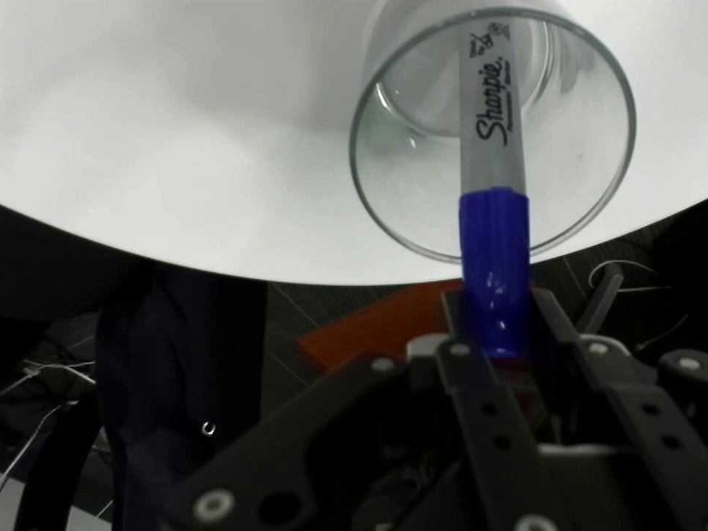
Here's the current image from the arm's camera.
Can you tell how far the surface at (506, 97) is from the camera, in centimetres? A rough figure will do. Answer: 17 cm
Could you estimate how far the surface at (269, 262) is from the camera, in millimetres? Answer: 303 mm
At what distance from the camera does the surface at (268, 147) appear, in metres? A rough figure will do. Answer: 0.26 m
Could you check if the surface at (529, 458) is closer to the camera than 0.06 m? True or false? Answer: false
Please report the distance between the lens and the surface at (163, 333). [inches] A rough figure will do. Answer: 25 in
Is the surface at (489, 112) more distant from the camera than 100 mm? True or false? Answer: true
